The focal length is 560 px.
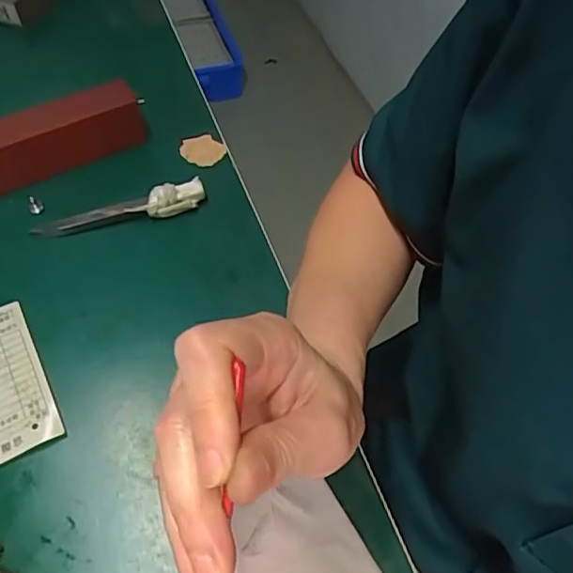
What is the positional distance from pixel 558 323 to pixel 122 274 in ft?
0.808

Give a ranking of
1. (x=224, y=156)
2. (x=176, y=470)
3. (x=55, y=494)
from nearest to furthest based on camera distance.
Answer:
(x=176, y=470), (x=55, y=494), (x=224, y=156)

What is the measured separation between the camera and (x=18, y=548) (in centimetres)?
26.1

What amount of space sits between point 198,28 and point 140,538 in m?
1.651

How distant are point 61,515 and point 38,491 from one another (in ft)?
0.056

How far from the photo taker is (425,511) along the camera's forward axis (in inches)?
15.66

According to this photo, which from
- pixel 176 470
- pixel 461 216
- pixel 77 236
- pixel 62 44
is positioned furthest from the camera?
pixel 62 44

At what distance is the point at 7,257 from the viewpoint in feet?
1.133

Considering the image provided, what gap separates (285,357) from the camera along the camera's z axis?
0.187 meters

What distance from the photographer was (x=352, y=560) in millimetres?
262

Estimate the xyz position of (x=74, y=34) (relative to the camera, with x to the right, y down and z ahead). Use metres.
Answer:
(-0.169, -0.201, 0.444)

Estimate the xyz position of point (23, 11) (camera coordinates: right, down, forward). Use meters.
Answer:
(-0.205, -0.213, 0.433)

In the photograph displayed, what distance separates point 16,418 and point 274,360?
0.580 feet

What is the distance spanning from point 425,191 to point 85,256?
8.08 inches

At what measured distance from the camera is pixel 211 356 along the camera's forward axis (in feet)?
0.535

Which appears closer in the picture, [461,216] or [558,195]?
[558,195]

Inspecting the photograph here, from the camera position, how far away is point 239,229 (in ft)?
1.201

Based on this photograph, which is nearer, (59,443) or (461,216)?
(461,216)

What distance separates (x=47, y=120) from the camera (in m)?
0.347

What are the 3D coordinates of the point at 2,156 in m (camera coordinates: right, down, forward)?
(-0.176, -0.081, 0.345)

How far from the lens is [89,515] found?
0.887ft
